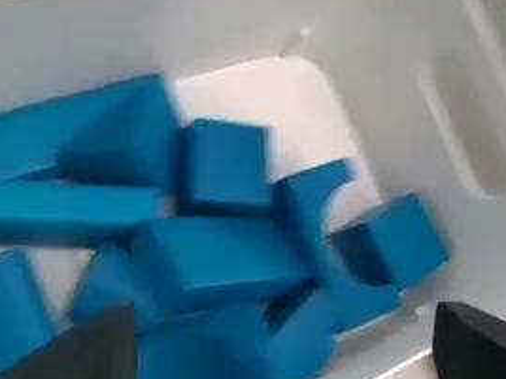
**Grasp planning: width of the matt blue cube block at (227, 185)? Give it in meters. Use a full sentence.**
A grasp on the matt blue cube block at (227, 185) requires a jaw opening of about 0.031 m.

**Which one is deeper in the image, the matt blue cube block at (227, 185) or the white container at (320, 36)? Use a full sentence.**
Between the white container at (320, 36) and the matt blue cube block at (227, 185), the one lying at greater depth is the white container.

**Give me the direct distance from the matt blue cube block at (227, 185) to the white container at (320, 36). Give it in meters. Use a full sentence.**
Measured point to point, the matt blue cube block at (227, 185) and the white container at (320, 36) are 0.089 m apart.

